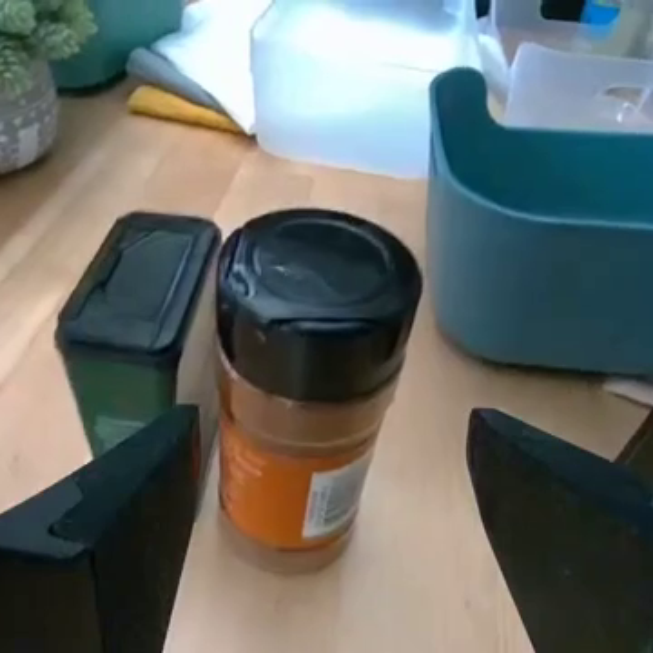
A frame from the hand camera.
A grasp on the orange jar at <320, 280> requires a jaw opening of about 40 mm.
The orange jar at <320, 280> sits 122 mm from the camera.
